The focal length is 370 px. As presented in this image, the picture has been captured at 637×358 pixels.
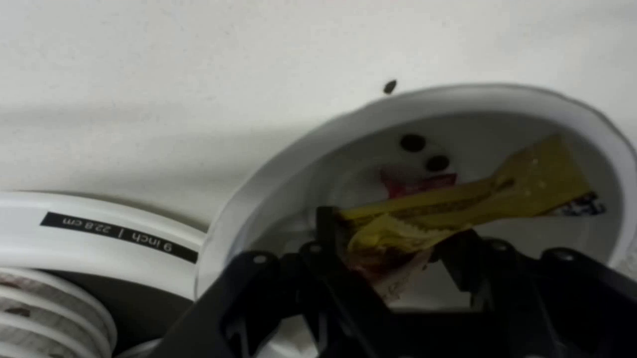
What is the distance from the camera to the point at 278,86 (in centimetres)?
13.4

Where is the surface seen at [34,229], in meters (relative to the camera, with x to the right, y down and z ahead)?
(-0.096, 0.016, 0.122)

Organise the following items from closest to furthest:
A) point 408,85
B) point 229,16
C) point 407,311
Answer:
point 407,311 < point 229,16 < point 408,85

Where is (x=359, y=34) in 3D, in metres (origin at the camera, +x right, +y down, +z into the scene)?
(0.014, -0.052, 0.128)

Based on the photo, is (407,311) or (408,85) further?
(408,85)

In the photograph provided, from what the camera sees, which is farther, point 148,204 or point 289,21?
point 148,204

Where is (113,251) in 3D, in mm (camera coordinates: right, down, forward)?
(-73, 25, 128)

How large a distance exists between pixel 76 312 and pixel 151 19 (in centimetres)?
11.1

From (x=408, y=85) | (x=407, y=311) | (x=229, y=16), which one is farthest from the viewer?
(x=408, y=85)

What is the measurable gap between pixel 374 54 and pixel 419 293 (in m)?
0.13

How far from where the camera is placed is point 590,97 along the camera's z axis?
159mm

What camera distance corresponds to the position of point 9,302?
122 mm

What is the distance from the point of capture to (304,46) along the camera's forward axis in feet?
0.42

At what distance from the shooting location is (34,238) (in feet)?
0.40

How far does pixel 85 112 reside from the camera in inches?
5.06

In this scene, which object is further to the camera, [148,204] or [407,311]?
[148,204]

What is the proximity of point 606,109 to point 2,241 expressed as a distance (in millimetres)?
241

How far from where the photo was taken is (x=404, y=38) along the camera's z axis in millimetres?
131

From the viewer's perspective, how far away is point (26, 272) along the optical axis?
5.09 inches

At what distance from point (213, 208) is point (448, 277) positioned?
0.13m

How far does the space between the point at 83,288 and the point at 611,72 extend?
0.23 meters

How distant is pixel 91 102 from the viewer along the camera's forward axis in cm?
12.7

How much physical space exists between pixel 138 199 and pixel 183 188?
0.76 inches
